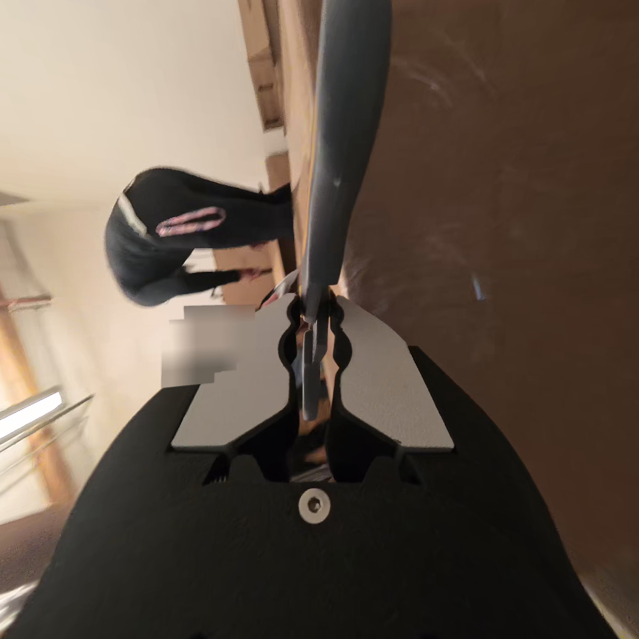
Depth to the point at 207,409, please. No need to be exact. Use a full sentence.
The range from the camera to the point at 207,409 is 3 inches.
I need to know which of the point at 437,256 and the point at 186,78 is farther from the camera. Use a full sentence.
As for the point at 437,256 and the point at 186,78, the farther away is the point at 186,78.
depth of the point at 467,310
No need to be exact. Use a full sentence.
In camera coordinates, the point at 467,310 has a depth of 9 inches.
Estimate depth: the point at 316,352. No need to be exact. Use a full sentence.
The z-distance from the camera to the point at 316,352 is 6 inches.
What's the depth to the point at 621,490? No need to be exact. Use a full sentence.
The scene depth at the point at 621,490 is 10 inches.
